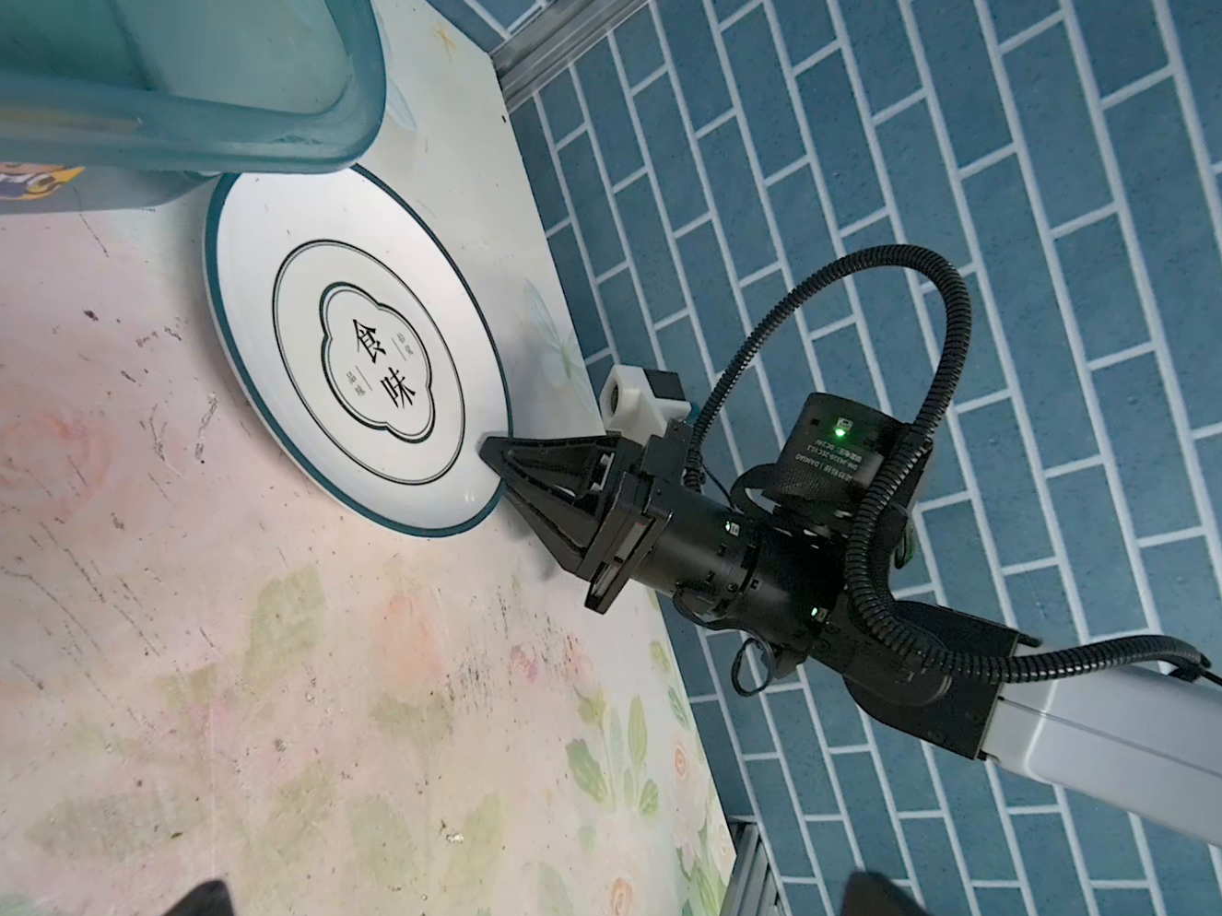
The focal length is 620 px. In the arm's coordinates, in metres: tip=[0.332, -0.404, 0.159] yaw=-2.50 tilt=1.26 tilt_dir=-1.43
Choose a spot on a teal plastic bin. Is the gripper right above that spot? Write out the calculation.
Teal plastic bin: at (125, 53)
Going straight down, the gripper lands at: (83, 898)
Gap right in the image: about -0.078 m, after correcting for the viewing angle (in raw pixels, the point is right of the landing spot)
Gap up in the image: about 0.260 m
Image right, in the arm's axes = (cos(yaw), sin(yaw)) = (cos(-2.50), sin(-2.50)) = (-0.801, -0.598)
Image up, in the arm's axes = (-sin(yaw), cos(yaw)) = (0.598, -0.801)
Move = gap right * image right + gap up * image up = -0.078 * (-0.801, -0.598) + 0.260 * (0.598, -0.801) = (0.218, -0.162) m
New position = tip + move = (0.332, -0.404) + (0.218, -0.162) = (0.550, -0.566) m
Length of the move = sqrt(0.218^2 + (-0.162)^2) = 0.272 m
Lined up (within 0.02 m)? 0.272 >= 0.02, so no
